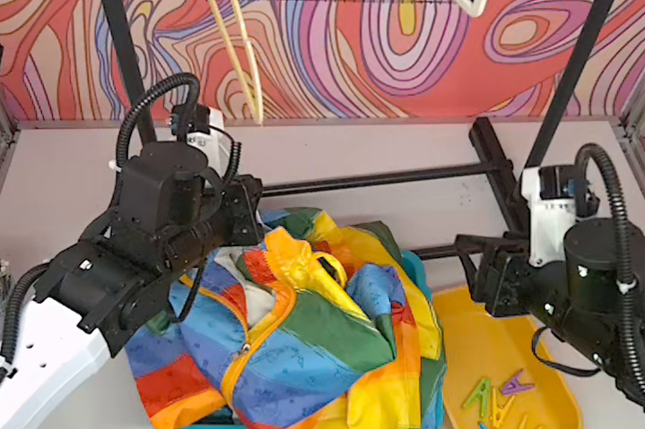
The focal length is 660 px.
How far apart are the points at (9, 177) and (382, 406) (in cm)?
77.7
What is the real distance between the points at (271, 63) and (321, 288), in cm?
60.4
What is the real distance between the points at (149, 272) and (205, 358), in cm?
23.3
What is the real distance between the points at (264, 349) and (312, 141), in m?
0.574
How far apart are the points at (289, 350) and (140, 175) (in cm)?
26.9
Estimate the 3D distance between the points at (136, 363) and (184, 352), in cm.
8.8
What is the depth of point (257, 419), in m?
0.693
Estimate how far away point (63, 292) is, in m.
0.505
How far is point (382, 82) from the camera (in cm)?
120.8
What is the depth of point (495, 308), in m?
0.606
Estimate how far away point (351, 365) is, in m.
0.639
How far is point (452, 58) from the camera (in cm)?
116.9
